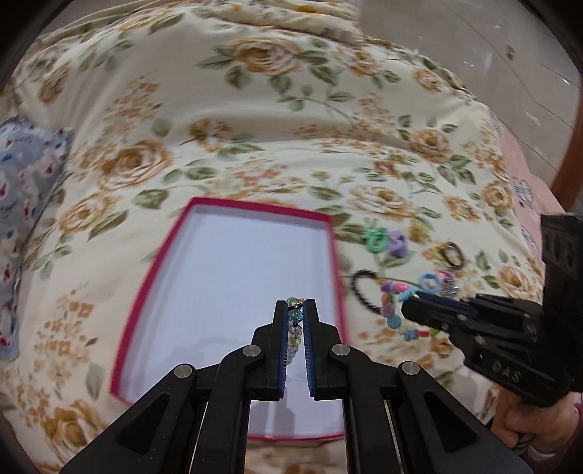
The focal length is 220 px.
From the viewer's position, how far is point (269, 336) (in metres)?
0.09

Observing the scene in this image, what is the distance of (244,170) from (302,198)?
0.14m

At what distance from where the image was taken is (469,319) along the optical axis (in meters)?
0.11

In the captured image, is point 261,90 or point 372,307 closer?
point 372,307

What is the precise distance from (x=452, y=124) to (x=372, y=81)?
361mm

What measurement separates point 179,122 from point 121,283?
368 mm

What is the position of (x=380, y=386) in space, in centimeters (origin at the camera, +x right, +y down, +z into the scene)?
(3.0, 4.8, 6.4)

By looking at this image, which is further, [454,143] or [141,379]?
[454,143]

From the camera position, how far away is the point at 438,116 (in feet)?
1.89

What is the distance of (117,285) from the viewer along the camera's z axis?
232 millimetres

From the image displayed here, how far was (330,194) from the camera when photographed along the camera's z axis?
0.41m

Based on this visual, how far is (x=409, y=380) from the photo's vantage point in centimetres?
5.9

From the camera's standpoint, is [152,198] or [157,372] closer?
[157,372]

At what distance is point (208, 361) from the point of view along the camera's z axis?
188 millimetres

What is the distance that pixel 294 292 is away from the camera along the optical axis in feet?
0.87

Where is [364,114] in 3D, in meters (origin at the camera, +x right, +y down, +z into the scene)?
(0.198, -0.386, 0.536)

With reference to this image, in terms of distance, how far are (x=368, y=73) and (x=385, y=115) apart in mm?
140
